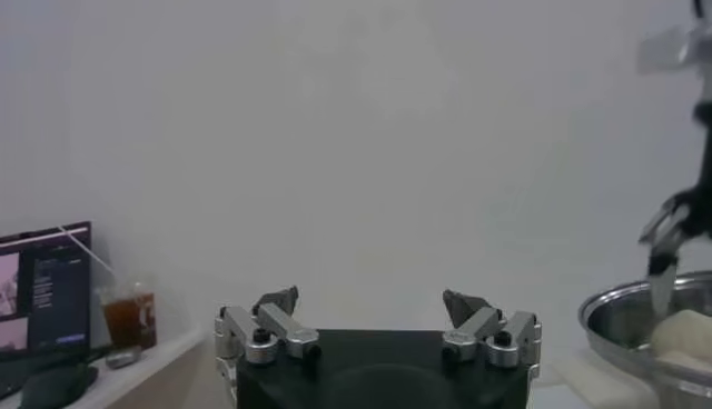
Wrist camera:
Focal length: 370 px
- How far does the spot at (196, 268) lie from the point of view of this shot?
- 0.736m.
- Estimate the camera's range to the spot at (200, 327).
- Estimated at 0.735m.
- distance camera the spot at (445, 182)
- Depth: 0.679m.
- What distance separates the spot at (41, 360) from the spot at (445, 182)?
- Just about 0.830m.
- Less than 1.6m between the lens and the spot at (336, 312)?
- yes
- How far off is the spot at (41, 360) from whoever took this picture?
- Roughly 0.688m from the viewpoint.
